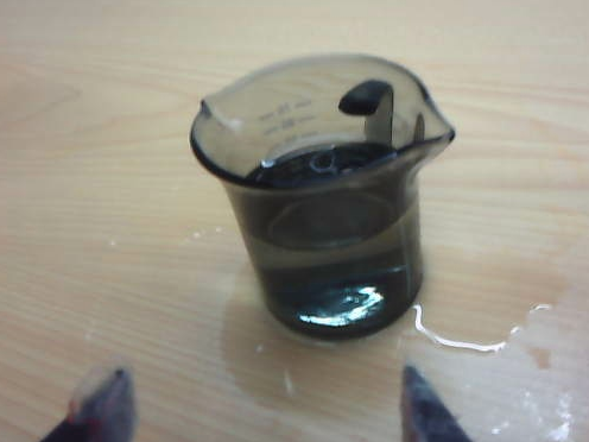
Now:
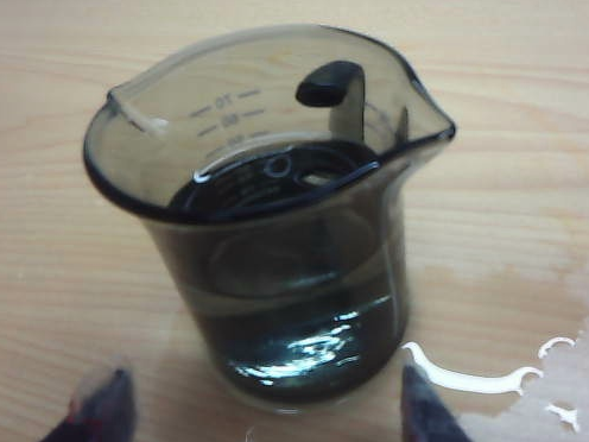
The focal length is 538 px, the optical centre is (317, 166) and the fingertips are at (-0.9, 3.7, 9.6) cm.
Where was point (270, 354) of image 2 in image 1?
[311, 300]
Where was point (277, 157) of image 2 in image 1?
[322, 153]
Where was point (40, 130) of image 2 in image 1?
[123, 128]
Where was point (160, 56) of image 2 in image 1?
[222, 69]
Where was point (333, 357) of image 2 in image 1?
[359, 306]
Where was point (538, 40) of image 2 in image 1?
[550, 64]
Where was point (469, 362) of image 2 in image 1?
[465, 319]
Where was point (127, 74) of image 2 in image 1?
[193, 83]
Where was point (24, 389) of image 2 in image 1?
[122, 324]
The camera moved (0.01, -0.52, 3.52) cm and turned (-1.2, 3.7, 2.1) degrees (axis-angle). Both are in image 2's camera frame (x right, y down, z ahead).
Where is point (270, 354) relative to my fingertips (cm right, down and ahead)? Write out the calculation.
Match in image 1: (311, 300)
Lens distortion: small
Corrected for the turn = (311, 300) rotated by (1.2, -3.7, -2.1) degrees = (281, 289)
Shift in y = 289 - 354 = -65 px
Pixels from centre = 289 - 166 = 123 px
Depth = (focal length * move down - pixels from centre * move ahead) / shift = (538 * (-0.52) - 123 * 3.52) / (-65) = (-279.76 - 432.96) / (-65) = -712.72 / (-65) = 11.0 cm
Right of the camera = (x - centre x) * depth / focal length = (270 - 317) * 11.0 / 538 = -1.0 cm
Down from the camera = (y - centre y) * depth / focal length = (354 - 166) * 11.0 / 538 = 3.8 cm
Offset = (right, down, depth) - fingertips = (-1.0, 3.8, 11.0) - (-0.9, 3.7, 9.6) = (-0.1, 0.1, 1.4) cm
Is that point where the fingertips would close? maybe
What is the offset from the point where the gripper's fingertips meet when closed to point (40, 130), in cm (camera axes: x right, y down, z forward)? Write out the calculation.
Match in image 1: (123, 128)
Lens distortion: small
Corrected for the turn = (123, 128) rotated by (1.2, -3.7, -2.1) degrees = (81, 124)
Shift in x = 81 - 40 = 41 px
Pixels from centre = 81 - 317 = -236 px
Depth = (focal length * move right - pixels from centre * move ahead) / shift = (538 * 0.01 - (-236) * 3.52) / 41 = (5.38 - (-830.72)) / 41 = 836.1 / 41 = 20.4 cm
Right of the camera = (x - centre x) * depth / focal length = (40 - 317) * 20.4 / 538 = -10.5 cm
Down from the camera = (y - centre y) * depth / focal length = (130 - 166) * 20.4 / 538 = -1.4 cm
Offset = (right, down, depth) - fingertips = (-10.5, -1.4, 20.4) - (-0.9, 3.7, 9.6) = (-9.6, -5.1, 10.8) cm
Is that point where the fingertips would close? no
